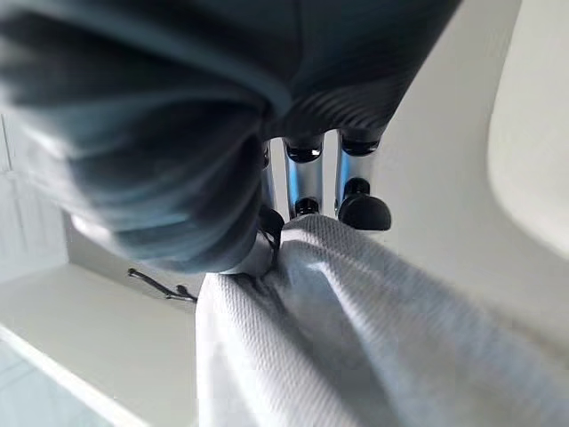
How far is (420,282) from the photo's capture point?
0.092 meters

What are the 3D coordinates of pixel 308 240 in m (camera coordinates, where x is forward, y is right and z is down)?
(0.101, 0.013, 0.005)

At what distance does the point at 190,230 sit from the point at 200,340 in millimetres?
55

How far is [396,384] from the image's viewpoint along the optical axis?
0.264 ft

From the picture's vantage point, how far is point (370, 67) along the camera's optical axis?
0.204 feet

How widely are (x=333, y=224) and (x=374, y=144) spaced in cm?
4.5

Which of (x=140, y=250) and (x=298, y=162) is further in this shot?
(x=298, y=162)

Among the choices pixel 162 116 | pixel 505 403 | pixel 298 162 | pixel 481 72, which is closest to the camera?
pixel 162 116

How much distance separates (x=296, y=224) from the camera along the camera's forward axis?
0.111 m

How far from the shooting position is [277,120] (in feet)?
0.241

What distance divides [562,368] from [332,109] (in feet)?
0.302

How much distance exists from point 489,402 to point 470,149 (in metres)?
0.552

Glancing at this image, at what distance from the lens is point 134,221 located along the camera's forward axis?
2.32 inches

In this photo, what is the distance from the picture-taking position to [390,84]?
71mm

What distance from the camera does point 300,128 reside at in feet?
0.274

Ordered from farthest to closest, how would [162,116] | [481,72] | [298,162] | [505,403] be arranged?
[481,72] > [298,162] > [505,403] > [162,116]

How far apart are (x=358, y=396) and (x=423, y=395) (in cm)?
1.7

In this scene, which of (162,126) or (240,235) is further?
(240,235)

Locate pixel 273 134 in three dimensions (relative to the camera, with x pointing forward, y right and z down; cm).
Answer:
(8.3, 0.1, -2.7)

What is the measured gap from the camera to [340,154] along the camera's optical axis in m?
0.133

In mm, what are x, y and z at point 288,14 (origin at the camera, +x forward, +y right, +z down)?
(46, 3, -34)

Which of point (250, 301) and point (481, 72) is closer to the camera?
point (250, 301)
